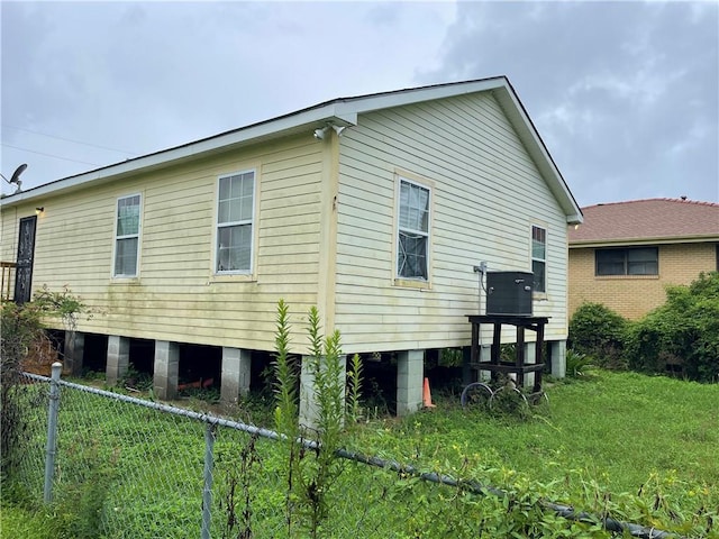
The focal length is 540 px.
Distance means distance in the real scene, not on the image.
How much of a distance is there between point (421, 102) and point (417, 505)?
6.90 metres

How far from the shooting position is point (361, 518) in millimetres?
2271

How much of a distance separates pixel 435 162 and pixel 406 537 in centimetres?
656

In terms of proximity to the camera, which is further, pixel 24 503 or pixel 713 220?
pixel 713 220

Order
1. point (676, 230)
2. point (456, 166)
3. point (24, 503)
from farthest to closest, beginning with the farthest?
point (676, 230)
point (456, 166)
point (24, 503)

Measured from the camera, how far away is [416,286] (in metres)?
7.71

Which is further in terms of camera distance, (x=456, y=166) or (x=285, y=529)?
(x=456, y=166)

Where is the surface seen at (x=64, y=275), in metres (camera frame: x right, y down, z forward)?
(-6.00, 0.13, 10.94)

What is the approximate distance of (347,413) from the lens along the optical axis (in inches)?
81.8

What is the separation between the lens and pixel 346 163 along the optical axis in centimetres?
661

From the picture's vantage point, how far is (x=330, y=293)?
6293 millimetres

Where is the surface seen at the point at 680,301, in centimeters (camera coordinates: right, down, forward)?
(819, 82, 1373)

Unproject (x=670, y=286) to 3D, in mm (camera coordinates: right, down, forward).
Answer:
(8344, 468, 14438)

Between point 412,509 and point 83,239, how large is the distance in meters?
10.3

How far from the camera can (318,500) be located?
1.94m

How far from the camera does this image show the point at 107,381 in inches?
367

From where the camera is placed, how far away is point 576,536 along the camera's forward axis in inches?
63.5

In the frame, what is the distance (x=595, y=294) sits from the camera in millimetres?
16609

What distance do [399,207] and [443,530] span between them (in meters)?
5.91

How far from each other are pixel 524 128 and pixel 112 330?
8514 mm

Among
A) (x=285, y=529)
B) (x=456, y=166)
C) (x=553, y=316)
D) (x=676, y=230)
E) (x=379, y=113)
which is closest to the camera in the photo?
(x=285, y=529)

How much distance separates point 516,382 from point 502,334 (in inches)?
60.8

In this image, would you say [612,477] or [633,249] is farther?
[633,249]
